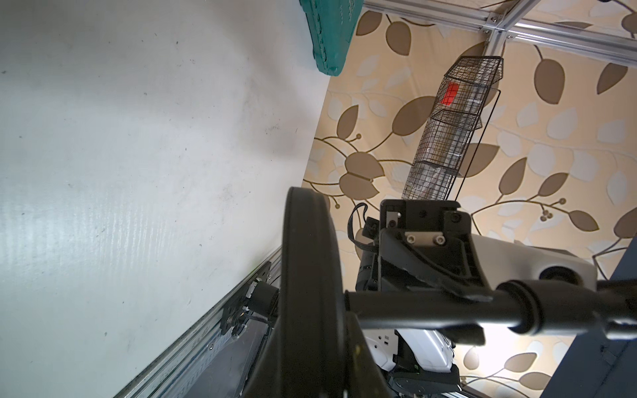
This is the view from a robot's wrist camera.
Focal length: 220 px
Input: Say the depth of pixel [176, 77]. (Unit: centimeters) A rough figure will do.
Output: Approx. 19 centimeters.
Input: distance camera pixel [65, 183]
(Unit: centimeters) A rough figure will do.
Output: Approx. 14 centimeters.
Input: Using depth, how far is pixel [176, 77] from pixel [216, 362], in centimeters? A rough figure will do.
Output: Approx. 51 centimeters.
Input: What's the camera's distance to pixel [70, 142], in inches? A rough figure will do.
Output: Approx. 5 inches.
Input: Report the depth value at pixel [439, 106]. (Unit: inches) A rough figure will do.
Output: Approx. 22 inches.
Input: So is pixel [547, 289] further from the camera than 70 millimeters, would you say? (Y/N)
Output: Y.
